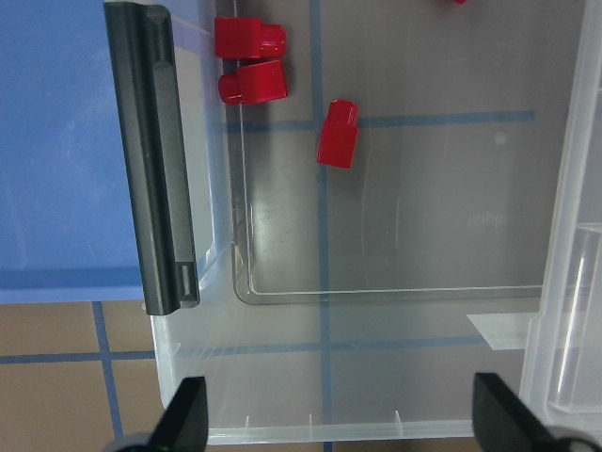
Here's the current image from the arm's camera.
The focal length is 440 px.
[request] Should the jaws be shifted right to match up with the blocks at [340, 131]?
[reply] yes
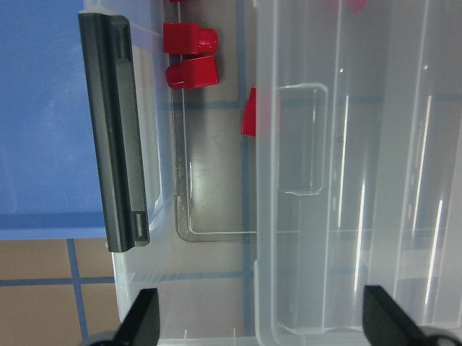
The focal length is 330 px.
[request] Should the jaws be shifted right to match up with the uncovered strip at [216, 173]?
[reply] no
